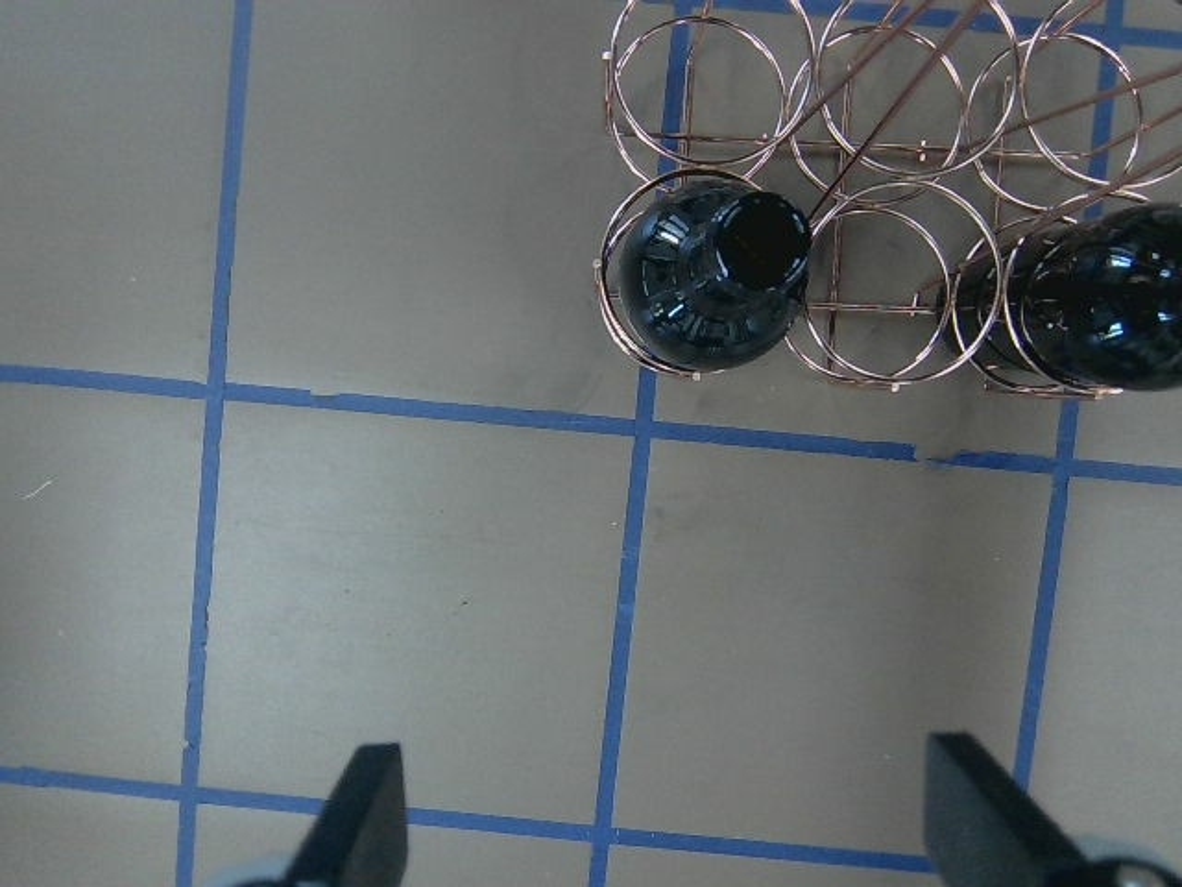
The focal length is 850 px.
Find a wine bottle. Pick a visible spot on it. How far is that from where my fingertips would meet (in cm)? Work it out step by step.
Where the fingertips would meet: at (660, 759), depth ≈ 16.0 cm
Wine bottle: at (715, 257), depth ≈ 22.7 cm
Forward = object depth - fingertip depth = 22.7 - 16.0 = 6.7 cm
Right of the fingertips ≈ 1.9 cm
Down from the fingertips ≈ -10.8 cm
Straight-line distance = √(forward² + right² + down²) = √(6.7² + 1.9² + (-10.8)²) = 12.9 cm
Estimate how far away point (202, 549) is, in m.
0.493
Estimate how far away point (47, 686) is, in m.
0.501
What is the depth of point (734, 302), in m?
0.279
